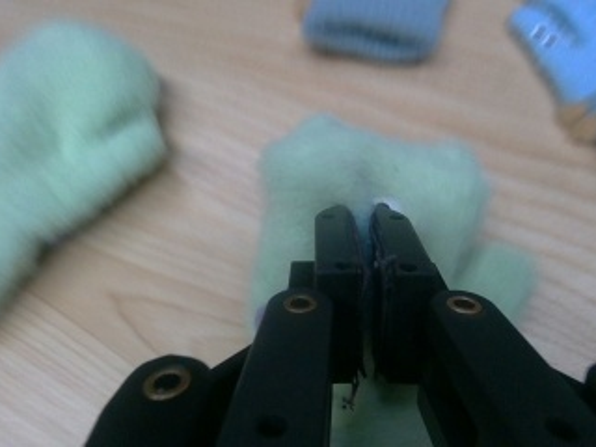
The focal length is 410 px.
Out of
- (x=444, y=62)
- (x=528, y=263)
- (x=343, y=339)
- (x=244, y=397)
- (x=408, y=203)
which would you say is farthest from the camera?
(x=444, y=62)

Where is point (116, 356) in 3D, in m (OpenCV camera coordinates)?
(-0.054, 0.040, 0.124)

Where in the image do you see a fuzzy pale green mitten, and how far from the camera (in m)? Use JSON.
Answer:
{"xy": [371, 172], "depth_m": 0.100}

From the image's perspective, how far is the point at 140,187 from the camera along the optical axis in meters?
0.154

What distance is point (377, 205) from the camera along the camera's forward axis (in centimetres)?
9.7

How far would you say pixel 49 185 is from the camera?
0.435 ft

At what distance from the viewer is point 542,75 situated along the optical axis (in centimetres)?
16.7

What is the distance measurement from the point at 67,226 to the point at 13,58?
0.075 meters

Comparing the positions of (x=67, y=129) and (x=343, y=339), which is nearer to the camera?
(x=343, y=339)

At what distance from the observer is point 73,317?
0.131 meters

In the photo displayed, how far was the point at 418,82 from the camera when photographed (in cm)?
17.0

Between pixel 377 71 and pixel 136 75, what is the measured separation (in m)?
0.097

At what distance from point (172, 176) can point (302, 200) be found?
0.073 metres

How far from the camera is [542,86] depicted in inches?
6.45

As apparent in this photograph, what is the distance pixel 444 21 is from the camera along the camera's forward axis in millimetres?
189

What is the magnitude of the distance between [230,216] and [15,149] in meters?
0.073

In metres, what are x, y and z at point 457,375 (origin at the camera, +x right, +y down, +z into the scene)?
(0.022, 0.021, 0.055)

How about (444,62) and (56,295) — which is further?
(444,62)
